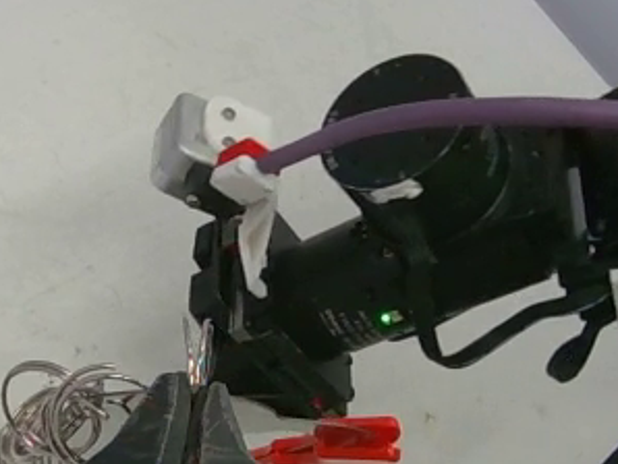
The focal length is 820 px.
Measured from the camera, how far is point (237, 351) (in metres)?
0.349

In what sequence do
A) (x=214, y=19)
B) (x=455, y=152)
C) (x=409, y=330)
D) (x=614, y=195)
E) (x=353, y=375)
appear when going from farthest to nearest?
(x=214, y=19) > (x=353, y=375) > (x=409, y=330) > (x=614, y=195) > (x=455, y=152)

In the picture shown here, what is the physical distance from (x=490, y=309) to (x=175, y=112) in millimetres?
382

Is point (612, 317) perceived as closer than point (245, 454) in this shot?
No

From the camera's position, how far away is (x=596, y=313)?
329mm

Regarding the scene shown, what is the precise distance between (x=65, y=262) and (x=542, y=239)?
12.37 inches

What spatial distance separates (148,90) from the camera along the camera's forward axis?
1.990 ft

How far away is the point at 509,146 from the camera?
0.995 ft

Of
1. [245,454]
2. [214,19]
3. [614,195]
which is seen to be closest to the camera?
[245,454]

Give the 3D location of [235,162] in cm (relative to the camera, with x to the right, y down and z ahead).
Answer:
(-2.8, -2.5, 30.2)

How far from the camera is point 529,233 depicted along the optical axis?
1.014ft

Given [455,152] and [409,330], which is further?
[409,330]

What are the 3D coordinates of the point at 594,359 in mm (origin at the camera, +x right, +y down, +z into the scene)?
(224, 102, 665)

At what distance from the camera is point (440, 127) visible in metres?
0.278

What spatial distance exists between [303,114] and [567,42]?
13.24 inches

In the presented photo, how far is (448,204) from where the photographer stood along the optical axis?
29.7 cm

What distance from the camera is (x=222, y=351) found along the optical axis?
0.353 metres

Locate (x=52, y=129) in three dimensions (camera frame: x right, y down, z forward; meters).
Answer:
(-0.177, -0.071, 0.555)

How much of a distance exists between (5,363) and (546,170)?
323 mm

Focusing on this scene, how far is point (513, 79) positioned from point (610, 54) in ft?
0.536

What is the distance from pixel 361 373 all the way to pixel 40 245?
9.20 inches

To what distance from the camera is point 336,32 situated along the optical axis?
0.722 m

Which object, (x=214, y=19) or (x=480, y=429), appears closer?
(x=480, y=429)
